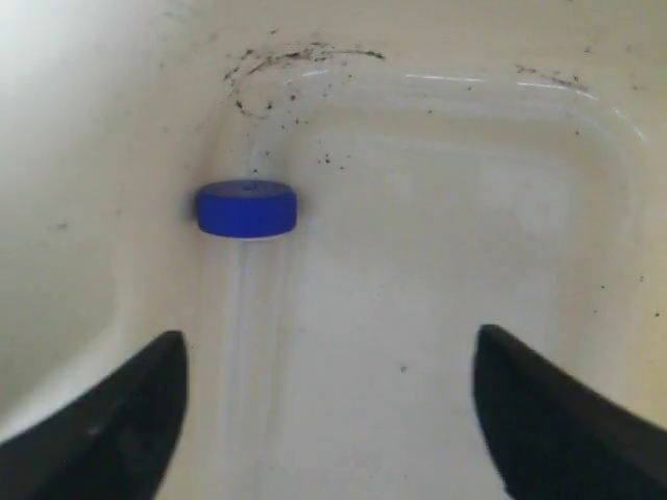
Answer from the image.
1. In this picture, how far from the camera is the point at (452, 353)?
about 189 mm
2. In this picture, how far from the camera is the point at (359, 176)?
about 185 mm
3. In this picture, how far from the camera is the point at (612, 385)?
about 180 mm
